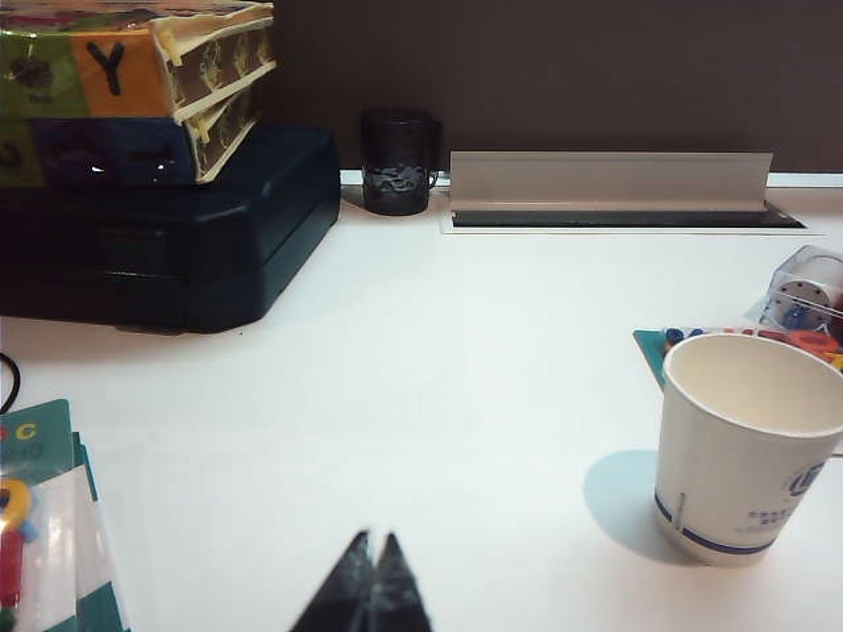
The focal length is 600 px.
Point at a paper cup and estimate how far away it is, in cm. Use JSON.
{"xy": [744, 449], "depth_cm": 22.9}
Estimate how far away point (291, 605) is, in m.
0.25
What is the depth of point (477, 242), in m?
0.59
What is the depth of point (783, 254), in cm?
57.5
